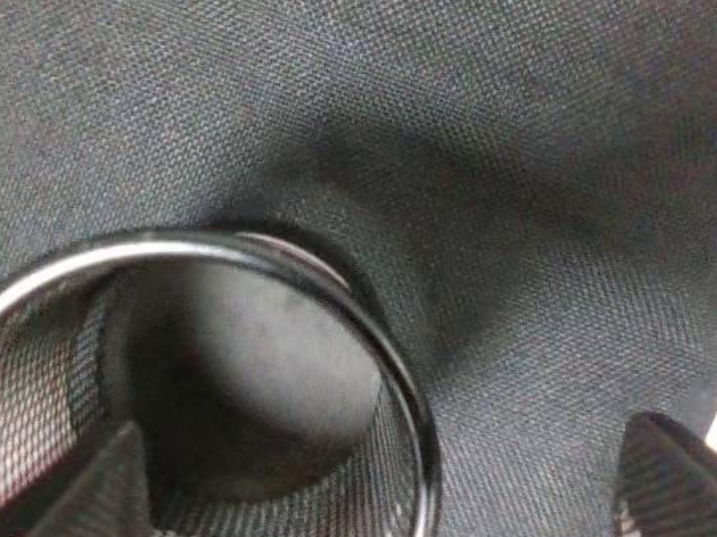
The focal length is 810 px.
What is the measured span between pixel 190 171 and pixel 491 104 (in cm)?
8.2

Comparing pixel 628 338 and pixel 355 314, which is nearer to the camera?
pixel 355 314

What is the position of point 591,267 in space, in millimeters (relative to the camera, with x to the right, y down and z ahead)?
(64, 0, 223)

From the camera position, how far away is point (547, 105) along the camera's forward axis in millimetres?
217

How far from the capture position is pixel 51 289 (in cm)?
13.6

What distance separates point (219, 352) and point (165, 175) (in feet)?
0.162

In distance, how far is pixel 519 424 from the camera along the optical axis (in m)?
0.228

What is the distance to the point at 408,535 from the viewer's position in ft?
0.477

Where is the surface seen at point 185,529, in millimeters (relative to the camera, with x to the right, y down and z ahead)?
(-43, 64, 200)

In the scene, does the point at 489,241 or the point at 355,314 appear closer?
the point at 355,314

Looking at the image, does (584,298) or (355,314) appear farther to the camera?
(584,298)

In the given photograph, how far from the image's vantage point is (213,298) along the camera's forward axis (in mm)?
214

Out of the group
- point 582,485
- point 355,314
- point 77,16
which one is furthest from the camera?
point 582,485

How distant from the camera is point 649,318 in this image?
0.226 meters

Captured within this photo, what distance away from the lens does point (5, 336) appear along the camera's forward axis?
142 mm

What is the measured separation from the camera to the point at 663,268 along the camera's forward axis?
223mm

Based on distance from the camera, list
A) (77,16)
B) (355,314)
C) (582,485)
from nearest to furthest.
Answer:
(355,314), (77,16), (582,485)

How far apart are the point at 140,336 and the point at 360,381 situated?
6.0 cm

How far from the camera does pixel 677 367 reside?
9.00 inches

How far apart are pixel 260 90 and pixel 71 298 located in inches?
3.11

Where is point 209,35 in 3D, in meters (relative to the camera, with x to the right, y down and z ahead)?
(-0.039, -0.061, 0.212)

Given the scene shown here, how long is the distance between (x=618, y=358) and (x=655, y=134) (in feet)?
0.204
